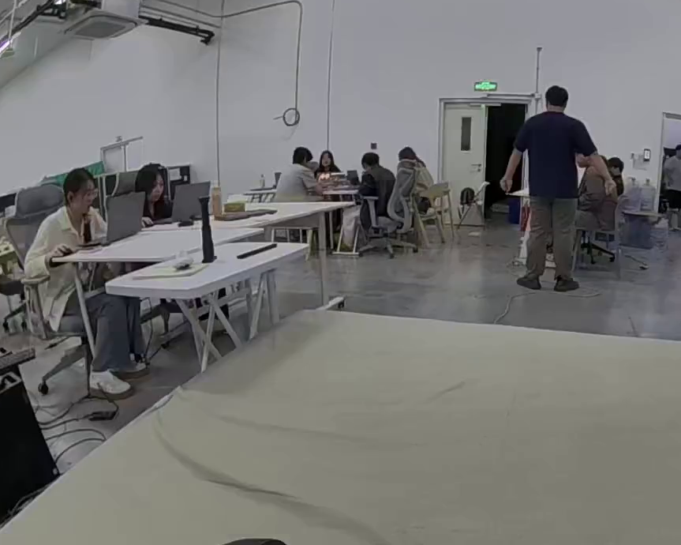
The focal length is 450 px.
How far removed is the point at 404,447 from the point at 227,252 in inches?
40.88

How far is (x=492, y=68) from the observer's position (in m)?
6.369

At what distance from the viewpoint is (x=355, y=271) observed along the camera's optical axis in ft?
14.617

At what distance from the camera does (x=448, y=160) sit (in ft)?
23.097

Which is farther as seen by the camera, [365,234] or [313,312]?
[365,234]

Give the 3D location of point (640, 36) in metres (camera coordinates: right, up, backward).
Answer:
(4.127, 3.844, -5.214)

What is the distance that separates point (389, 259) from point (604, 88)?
4321 millimetres

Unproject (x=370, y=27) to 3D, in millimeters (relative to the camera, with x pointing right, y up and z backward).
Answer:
(216, 4146, -7089)

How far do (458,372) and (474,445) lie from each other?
332 millimetres

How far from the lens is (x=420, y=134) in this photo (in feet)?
23.306

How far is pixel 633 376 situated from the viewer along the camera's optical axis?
948 millimetres

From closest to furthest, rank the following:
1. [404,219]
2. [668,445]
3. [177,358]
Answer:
[668,445] → [177,358] → [404,219]

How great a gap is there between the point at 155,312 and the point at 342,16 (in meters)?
6.330

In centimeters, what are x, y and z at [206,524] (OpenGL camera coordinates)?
(-25.0, -39.0, -66.2)

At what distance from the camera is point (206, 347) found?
1.591 m

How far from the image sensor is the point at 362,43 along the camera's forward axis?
720.9cm

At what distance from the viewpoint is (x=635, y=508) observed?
53.0 cm

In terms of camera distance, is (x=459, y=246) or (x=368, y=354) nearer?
(x=368, y=354)

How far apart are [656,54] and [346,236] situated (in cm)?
536.3

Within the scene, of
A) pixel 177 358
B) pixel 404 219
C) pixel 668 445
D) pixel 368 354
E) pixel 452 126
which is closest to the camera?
pixel 668 445

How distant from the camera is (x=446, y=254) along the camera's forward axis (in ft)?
16.294

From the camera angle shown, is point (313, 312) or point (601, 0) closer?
point (313, 312)

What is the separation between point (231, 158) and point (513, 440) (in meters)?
8.815
